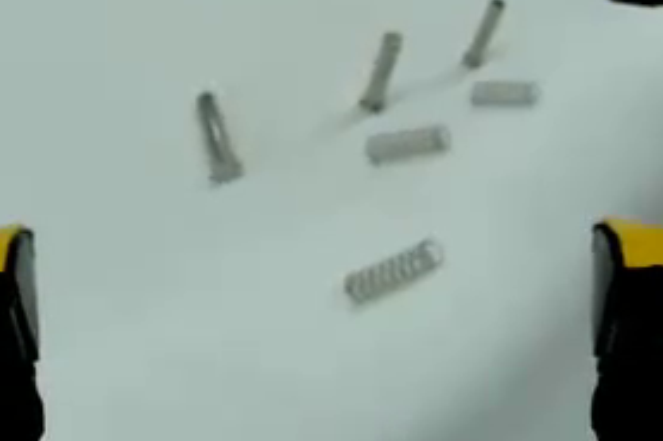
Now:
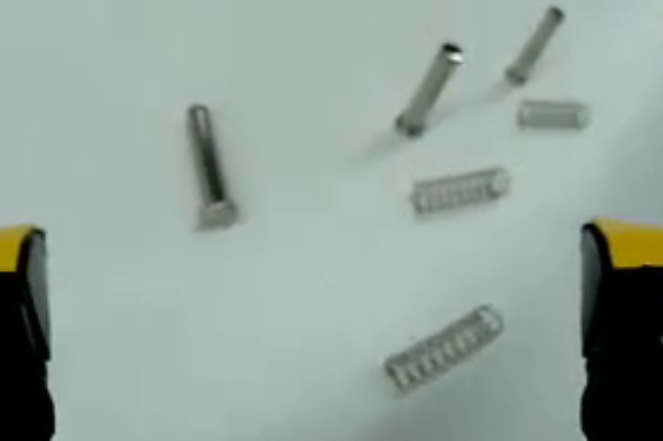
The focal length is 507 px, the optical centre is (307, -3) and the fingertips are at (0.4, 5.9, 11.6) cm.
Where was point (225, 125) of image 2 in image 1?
[228, 105]
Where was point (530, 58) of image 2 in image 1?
[481, 43]
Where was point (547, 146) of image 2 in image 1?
[501, 120]
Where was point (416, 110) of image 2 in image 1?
[374, 91]
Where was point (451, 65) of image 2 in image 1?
[394, 50]
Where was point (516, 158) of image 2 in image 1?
[471, 129]
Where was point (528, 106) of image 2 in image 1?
[481, 85]
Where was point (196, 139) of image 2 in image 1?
[205, 118]
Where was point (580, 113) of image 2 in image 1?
[532, 90]
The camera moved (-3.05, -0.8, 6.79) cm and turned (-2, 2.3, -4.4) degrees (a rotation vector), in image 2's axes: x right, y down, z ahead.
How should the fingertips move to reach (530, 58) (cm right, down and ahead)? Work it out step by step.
Same point in image 1: (481, 43)
Lens distortion: too large to triangulate
Depth by eye: about 30.4 cm
Right of the camera: about 14.5 cm
Down from the camera: about 4.0 cm
From the fingertips = (right, down, depth) - fingertips = (14.5, 4.0, 30.4) - (0.4, 5.9, 11.6) = (14.1, -1.9, 18.8) cm
Would the fingertips close on that exact spot? no
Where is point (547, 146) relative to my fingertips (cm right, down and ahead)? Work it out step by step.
Same point in image 1: (501, 120)
Lens distortion: too large to triangulate
Depth by eye: about 27.5 cm
Right of the camera: about 14.6 cm
Down from the camera: about 9.1 cm
From the fingertips = (right, down, depth) - fingertips = (14.6, 9.1, 27.5) - (0.4, 5.9, 11.6) = (14.2, 3.2, 15.9) cm
Would the fingertips close on that exact spot? no
